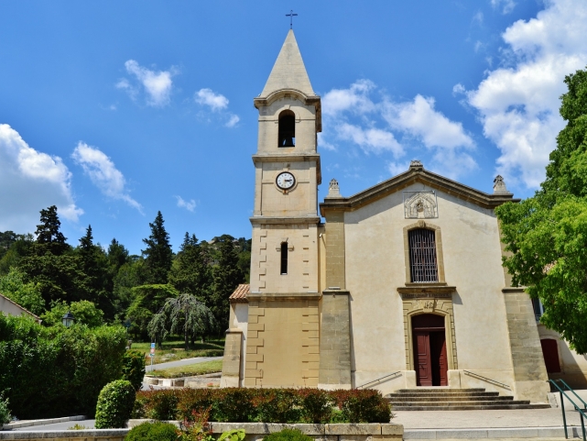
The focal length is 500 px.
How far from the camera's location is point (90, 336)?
650 inches

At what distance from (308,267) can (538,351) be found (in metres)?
9.79

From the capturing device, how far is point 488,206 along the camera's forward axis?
21.7 metres

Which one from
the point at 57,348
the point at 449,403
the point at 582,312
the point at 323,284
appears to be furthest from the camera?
the point at 323,284

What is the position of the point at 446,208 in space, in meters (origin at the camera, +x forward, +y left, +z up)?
(21.84, -6.71, 0.52)

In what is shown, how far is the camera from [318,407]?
11164mm

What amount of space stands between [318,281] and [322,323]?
6.70 ft

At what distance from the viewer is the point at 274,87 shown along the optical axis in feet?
80.9

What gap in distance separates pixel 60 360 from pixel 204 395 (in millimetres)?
6927

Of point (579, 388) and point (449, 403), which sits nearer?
point (449, 403)

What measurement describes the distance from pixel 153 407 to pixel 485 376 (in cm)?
1362

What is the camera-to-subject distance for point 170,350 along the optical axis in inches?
1992

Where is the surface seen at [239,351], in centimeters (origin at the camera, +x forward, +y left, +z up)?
(2327, 250, -608)

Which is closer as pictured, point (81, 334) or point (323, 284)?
point (81, 334)

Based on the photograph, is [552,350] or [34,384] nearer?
[34,384]

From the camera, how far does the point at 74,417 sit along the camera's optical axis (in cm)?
1504

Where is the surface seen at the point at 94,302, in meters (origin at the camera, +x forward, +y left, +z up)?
(59.08, 23.28, -9.55)

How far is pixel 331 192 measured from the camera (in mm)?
22379

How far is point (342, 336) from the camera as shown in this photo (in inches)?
788

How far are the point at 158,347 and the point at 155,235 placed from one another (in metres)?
29.3

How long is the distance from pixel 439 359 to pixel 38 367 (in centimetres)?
1454

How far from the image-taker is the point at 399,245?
843 inches

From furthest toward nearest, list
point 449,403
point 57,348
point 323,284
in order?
point 323,284 > point 449,403 > point 57,348
